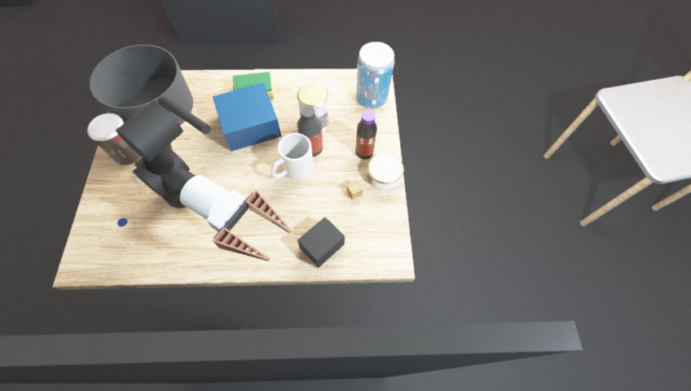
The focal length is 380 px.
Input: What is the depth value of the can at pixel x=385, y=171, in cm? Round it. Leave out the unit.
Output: 87
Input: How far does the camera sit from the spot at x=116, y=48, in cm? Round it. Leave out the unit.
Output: 221
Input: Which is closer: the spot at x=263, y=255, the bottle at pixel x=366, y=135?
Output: spot at x=263, y=255
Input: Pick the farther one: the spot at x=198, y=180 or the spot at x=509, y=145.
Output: spot at x=509, y=145
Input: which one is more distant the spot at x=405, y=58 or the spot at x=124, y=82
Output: spot at x=405, y=58
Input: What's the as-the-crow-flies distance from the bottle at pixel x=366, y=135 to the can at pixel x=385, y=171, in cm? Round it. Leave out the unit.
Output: 10
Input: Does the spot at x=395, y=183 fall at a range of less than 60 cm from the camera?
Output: No
